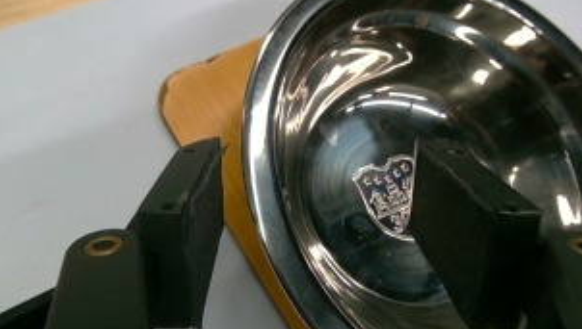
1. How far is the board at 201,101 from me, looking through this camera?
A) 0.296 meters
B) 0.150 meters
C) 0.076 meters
B
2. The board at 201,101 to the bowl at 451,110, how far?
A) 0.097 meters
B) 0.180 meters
A
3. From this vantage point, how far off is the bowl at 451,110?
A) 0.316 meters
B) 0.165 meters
B
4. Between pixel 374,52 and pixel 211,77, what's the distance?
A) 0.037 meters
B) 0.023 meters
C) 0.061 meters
C
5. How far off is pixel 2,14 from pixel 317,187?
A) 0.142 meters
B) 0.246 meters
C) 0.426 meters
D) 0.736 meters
A
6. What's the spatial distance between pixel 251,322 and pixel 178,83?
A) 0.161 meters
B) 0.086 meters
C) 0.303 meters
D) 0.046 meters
B
